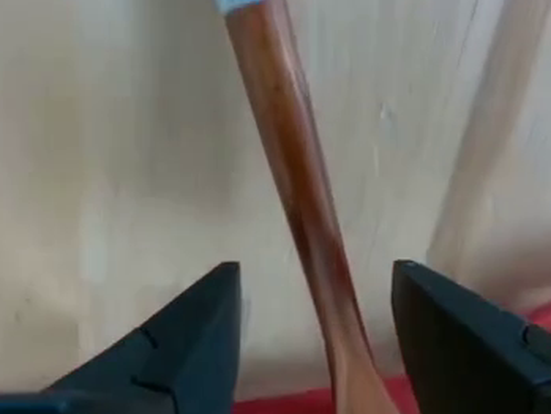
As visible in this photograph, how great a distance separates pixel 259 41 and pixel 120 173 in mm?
45

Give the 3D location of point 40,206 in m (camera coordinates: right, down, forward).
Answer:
(-0.054, 0.000, 0.119)

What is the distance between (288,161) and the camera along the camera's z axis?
0.105 meters

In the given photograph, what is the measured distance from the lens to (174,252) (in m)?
0.127

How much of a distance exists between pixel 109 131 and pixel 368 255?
70mm

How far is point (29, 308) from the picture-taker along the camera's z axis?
0.130 m

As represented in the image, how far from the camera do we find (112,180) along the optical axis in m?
0.118

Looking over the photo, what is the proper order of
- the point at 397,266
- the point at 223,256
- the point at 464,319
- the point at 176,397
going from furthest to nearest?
1. the point at 223,256
2. the point at 397,266
3. the point at 464,319
4. the point at 176,397

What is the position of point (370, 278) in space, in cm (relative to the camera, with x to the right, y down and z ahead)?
(2.5, 1.9, 13.6)

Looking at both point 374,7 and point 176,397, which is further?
point 374,7

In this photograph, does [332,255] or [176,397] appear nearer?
[176,397]

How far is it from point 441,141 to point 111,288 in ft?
0.291

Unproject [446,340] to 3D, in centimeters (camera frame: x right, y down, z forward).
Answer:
(2.7, 2.1, 8.2)

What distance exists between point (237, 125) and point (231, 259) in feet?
0.113

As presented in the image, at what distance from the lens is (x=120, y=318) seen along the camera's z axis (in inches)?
5.25

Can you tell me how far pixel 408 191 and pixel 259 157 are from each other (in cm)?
3.8

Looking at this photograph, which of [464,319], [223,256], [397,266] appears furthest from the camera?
[223,256]

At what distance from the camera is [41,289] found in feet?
0.419

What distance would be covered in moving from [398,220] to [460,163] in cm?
2.0

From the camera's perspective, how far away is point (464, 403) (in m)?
0.077

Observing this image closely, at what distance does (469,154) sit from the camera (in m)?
0.124

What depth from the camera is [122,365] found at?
0.209 ft

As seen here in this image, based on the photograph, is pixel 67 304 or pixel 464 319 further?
pixel 67 304
